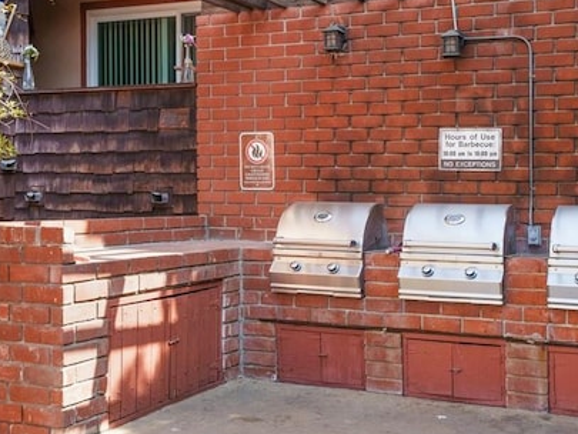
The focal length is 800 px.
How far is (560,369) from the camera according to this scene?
4.47 metres

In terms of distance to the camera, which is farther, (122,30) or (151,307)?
(122,30)

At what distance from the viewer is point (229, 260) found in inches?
207

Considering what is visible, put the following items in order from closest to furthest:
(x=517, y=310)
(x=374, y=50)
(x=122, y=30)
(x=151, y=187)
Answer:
(x=517, y=310) < (x=374, y=50) < (x=151, y=187) < (x=122, y=30)

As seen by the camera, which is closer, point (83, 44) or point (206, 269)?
point (206, 269)

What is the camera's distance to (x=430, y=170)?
5165 mm

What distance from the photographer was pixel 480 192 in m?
5.02

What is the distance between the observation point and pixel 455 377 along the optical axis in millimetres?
4754

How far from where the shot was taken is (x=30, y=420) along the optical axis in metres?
4.10

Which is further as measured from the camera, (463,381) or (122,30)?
(122,30)

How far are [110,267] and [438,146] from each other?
87.3 inches

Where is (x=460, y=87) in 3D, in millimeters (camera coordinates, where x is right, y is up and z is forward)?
(1101, 832, 5055)

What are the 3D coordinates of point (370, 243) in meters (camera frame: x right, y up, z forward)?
(0.51, -0.17, 5.01)

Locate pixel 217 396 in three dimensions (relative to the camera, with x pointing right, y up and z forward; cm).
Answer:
(-44, -110, 499)

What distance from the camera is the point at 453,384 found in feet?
15.6

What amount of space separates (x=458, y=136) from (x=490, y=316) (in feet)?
3.91

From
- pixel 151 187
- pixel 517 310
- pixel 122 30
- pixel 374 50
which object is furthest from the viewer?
pixel 122 30

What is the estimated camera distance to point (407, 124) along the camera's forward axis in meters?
5.23

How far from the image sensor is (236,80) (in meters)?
5.83

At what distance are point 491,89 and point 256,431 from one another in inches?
99.3

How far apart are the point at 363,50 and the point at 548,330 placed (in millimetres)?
2216

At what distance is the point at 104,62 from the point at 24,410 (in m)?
4.71

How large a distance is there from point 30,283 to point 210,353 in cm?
143
